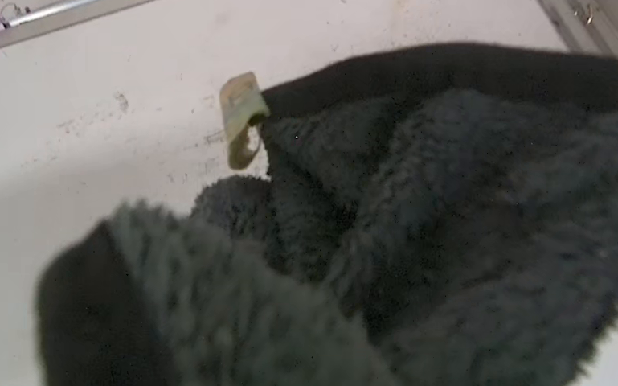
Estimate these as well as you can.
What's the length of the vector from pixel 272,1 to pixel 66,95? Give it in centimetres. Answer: Around 20.1 cm, point to point.
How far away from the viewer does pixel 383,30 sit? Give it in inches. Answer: The depth is 17.9 in.
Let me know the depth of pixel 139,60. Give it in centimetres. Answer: 46.3 cm or so.
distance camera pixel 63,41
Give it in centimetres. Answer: 47.7 cm.
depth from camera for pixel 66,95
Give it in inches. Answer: Looks like 17.9 in.
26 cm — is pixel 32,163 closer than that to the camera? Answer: no
